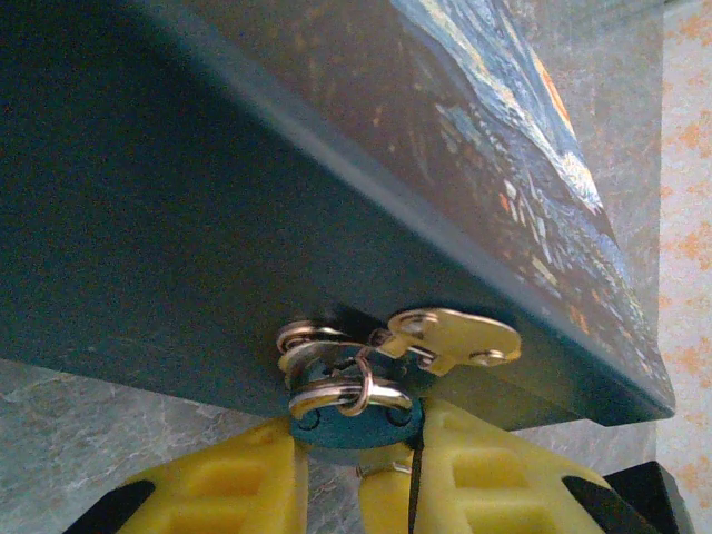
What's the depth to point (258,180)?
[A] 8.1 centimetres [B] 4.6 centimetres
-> B
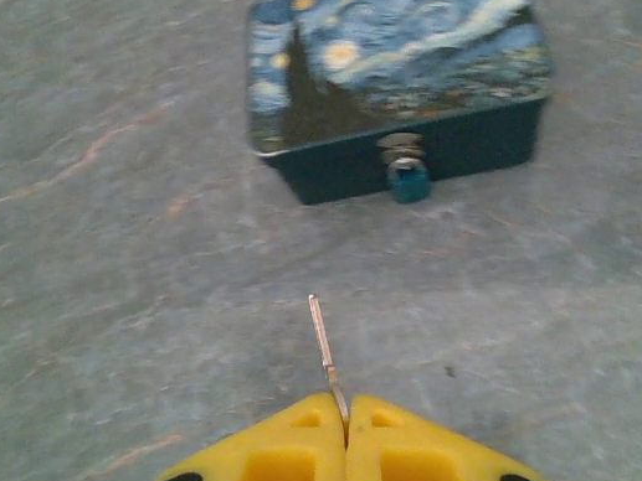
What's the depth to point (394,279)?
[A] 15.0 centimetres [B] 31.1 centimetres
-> B
